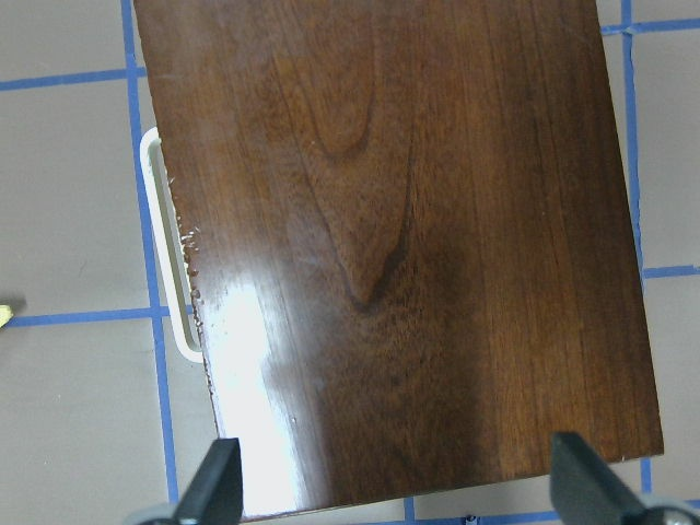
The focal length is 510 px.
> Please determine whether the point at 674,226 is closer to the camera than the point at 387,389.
No
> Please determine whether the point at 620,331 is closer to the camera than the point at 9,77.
Yes
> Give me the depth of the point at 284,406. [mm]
301
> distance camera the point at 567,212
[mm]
291
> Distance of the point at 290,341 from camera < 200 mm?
No
